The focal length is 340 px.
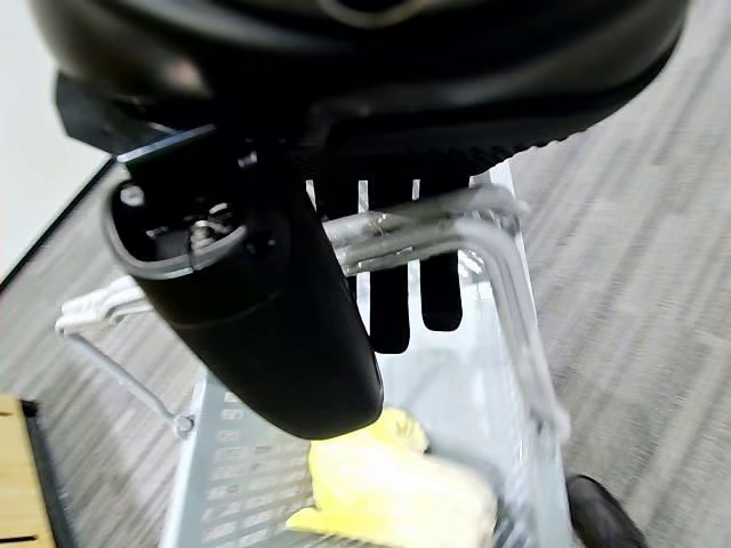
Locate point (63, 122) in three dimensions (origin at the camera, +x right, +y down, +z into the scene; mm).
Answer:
(-52, -28, 60)

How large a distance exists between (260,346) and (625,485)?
634 millimetres

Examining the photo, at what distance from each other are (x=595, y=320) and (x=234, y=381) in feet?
2.198

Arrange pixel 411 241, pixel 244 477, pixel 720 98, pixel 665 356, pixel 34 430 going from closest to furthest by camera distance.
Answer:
pixel 411 241 < pixel 244 477 < pixel 665 356 < pixel 720 98 < pixel 34 430

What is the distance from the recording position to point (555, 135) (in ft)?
0.221

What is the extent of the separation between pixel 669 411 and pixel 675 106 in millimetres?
602

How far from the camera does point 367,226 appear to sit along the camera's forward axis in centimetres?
9.6

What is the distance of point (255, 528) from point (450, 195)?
31.4cm

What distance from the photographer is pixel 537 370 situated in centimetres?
16.6

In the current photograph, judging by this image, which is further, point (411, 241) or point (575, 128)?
point (411, 241)

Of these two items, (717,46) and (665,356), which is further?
(717,46)

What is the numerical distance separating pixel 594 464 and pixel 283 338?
62.4cm

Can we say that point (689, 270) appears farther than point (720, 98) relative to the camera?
No

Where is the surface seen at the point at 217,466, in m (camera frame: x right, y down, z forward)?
(-0.112, 0.140, 0.266)

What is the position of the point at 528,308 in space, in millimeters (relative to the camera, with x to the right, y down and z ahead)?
(67, 10, 141)

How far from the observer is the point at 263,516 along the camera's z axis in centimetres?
28.8

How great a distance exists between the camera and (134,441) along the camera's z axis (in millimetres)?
913

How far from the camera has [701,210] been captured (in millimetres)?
589

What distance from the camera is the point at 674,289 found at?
55.7 cm

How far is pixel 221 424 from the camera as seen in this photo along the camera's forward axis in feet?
0.910

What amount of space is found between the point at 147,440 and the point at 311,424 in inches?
41.65

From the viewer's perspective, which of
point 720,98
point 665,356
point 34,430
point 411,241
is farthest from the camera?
point 34,430

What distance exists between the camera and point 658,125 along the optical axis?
2.255ft
